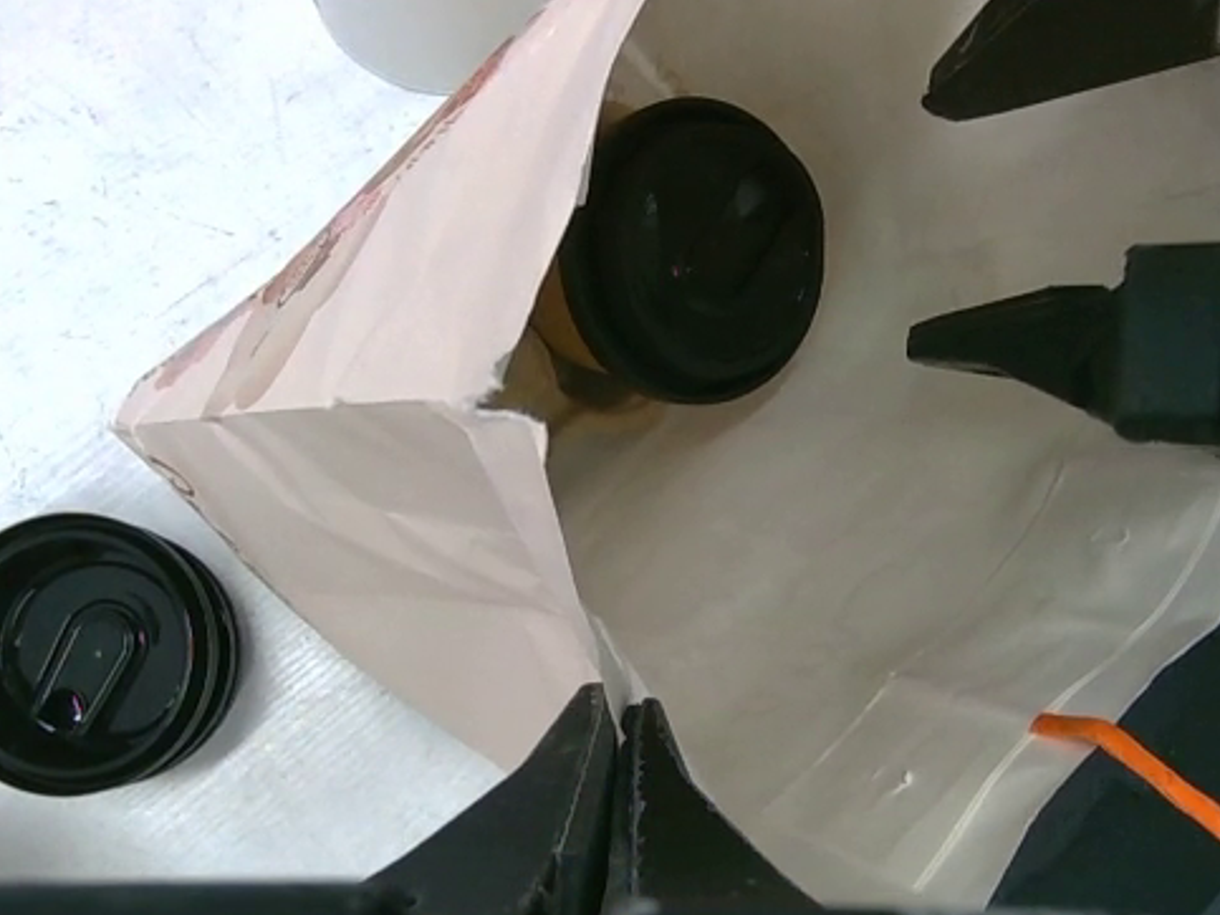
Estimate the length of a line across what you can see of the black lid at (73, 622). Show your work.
Physical size ≈ 8.8 cm
Endpoints: (47, 516), (115, 785)
Size in pixels = √((115 − 47)² + (785 − 516)²) = 277 px
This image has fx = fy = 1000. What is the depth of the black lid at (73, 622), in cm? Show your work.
Depth = focal length × physical size ÷ size in pixels = 1000 × 8.8 ÷ 277 = 31.8 cm
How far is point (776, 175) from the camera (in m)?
0.288
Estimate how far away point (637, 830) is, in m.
0.091
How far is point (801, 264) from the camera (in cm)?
29.7
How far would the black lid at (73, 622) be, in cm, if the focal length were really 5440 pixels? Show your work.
Depth = focal length × physical size ÷ size in pixels = 5440 × 8.8 ÷ 277 = 172.8 cm
